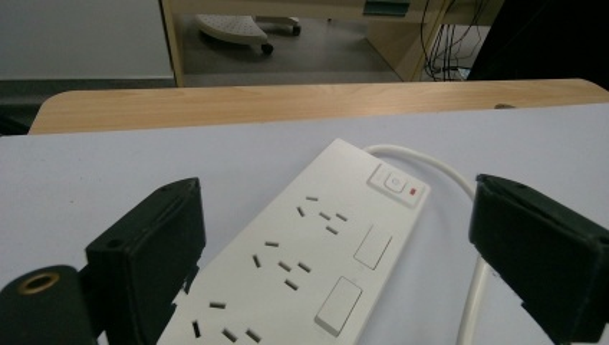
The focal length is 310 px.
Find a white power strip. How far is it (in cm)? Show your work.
Position in the image: (287, 288)
Edges: (238, 235), (374, 303)
Span in pixels = √((374 - 238)² + (303 - 235)²) = 152 px
Physical span ≈ 8.5 cm
Depth = focal length × physical span / span in pixels = 310 × 8.5 / 152 = 17.3 cm
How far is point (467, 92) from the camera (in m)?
0.444
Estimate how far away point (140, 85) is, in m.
1.268
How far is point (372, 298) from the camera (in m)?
0.167
